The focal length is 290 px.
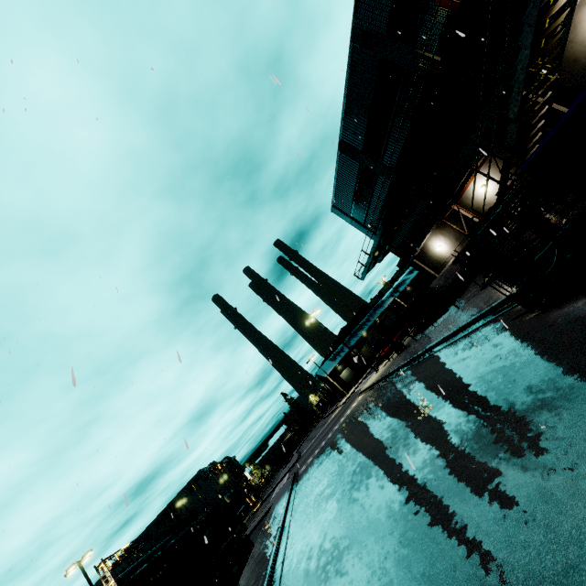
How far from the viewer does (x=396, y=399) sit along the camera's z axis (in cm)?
1436

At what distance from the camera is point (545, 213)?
15070mm

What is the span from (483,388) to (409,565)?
389 cm

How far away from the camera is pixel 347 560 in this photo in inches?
247

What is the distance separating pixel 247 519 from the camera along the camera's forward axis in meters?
43.7

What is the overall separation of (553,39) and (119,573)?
251 feet

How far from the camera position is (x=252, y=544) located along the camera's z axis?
2019cm

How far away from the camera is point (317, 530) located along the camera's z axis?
32.2ft

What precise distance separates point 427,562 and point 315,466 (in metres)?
21.0

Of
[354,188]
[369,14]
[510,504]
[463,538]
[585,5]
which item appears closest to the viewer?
[510,504]

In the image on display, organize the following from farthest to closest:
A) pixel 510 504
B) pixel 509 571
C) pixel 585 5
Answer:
pixel 585 5
pixel 510 504
pixel 509 571

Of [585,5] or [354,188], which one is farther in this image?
[354,188]

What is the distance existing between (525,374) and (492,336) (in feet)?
11.9

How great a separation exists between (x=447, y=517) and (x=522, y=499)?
140 centimetres

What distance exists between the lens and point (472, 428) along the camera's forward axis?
5.73 meters

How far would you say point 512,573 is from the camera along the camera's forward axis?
9.59 ft

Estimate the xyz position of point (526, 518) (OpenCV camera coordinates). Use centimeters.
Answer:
(258, 250, 324)

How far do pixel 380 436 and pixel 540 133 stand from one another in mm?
13122

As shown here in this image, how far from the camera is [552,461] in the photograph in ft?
11.5

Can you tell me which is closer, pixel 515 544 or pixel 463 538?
pixel 515 544

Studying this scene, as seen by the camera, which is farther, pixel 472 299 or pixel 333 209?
pixel 333 209

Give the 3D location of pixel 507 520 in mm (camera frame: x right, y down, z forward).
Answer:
(2518, 2668, 3436)

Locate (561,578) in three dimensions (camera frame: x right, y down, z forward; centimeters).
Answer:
(231, 245, 252)
